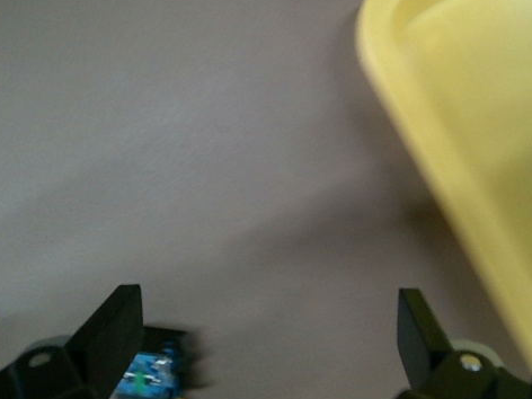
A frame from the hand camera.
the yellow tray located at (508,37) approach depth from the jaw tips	8.1 cm
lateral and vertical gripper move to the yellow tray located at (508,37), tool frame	12.2 cm to the right; 10.5 cm up
